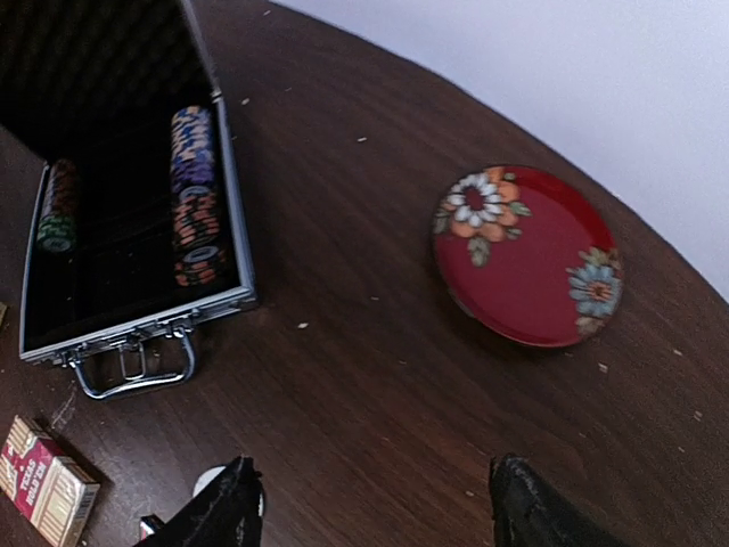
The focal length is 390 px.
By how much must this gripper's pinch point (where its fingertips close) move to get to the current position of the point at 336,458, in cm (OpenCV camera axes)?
(-2.3, 6.4, 13.2)

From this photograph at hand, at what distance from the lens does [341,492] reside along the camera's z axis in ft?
0.704

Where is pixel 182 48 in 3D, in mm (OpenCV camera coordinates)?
(-152, -180, 252)

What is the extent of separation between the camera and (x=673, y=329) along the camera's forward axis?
262 millimetres

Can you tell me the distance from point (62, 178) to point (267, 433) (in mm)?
292

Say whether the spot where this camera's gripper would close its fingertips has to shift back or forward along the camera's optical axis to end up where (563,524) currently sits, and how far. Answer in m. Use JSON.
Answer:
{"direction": "back", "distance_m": 0.036}

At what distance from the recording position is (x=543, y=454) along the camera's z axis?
0.734ft

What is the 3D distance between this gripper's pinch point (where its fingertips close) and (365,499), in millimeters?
150

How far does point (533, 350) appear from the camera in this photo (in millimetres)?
256

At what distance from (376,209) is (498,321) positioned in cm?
12.8

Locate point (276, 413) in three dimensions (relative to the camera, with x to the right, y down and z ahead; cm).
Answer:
(-6.1, 9.3, 23.6)

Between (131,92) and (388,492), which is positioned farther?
(131,92)

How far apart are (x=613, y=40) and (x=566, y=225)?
0.164 metres

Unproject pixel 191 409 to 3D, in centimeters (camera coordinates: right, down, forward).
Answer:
(-12.2, 9.5, 23.4)

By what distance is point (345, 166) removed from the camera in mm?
324

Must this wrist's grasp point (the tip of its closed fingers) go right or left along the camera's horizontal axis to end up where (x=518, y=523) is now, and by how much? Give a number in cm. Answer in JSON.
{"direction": "right", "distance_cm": 3.2}

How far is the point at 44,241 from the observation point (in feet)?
0.809

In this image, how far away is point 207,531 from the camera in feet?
0.188

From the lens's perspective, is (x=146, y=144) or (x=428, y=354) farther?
(x=146, y=144)

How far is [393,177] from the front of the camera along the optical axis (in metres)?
0.320

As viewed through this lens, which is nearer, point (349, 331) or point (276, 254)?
point (349, 331)

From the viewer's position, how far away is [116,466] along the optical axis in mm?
211

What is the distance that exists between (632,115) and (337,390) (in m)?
0.329

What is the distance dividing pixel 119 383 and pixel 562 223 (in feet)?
1.212

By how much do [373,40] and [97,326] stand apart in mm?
428
